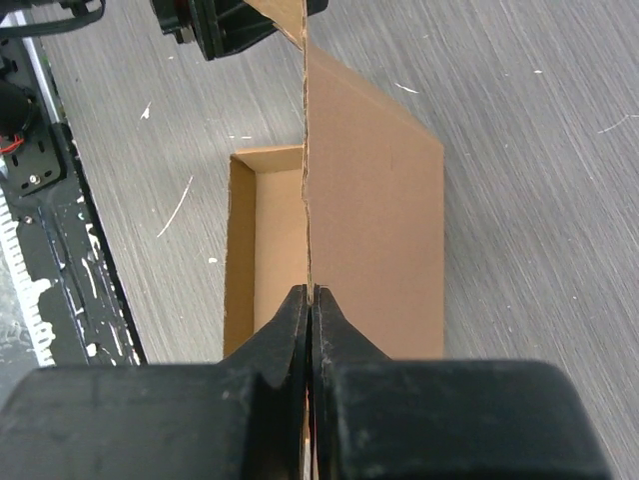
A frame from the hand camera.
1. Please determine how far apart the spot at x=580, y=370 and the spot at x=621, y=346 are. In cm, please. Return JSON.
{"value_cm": 4.1}
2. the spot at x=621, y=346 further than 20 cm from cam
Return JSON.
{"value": true}
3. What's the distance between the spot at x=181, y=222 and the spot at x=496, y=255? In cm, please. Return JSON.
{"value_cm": 33.1}
